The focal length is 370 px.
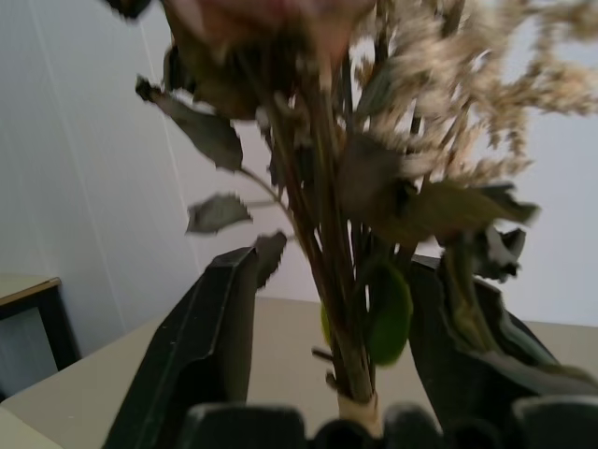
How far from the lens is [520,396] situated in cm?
6.8

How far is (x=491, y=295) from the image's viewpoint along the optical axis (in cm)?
8.5

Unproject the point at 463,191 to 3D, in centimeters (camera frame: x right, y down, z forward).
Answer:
(3.6, -0.7, 7.8)

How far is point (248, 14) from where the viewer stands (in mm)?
84

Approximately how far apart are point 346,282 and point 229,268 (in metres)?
0.04

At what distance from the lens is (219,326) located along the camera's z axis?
2.62 inches

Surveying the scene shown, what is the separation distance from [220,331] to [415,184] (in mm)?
53

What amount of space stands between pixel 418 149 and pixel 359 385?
0.248 feet

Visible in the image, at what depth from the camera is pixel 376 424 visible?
124 millimetres

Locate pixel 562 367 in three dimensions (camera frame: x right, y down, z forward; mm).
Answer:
(55, 29, 74)

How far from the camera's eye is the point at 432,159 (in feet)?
0.28

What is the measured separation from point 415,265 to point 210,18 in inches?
3.06

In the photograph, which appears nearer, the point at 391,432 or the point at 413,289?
the point at 391,432

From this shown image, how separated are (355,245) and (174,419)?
60 millimetres

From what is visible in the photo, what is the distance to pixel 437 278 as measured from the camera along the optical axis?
3.21 inches

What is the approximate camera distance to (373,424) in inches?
4.85

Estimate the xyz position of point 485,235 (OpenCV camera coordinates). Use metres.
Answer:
(0.043, 0.002, 0.082)

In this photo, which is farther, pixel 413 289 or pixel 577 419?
pixel 413 289

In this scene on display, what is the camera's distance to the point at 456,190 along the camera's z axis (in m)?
0.08

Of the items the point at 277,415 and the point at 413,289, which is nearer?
the point at 277,415
